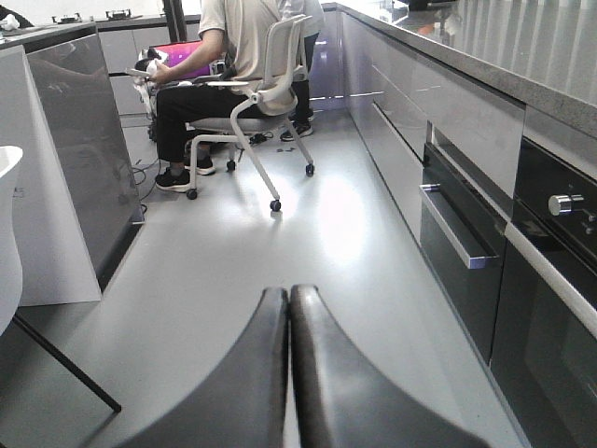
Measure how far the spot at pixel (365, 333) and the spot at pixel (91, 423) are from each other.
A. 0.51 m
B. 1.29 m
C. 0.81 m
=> C
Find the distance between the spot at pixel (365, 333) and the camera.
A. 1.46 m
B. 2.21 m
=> A
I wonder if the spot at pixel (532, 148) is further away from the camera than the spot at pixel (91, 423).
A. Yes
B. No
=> B
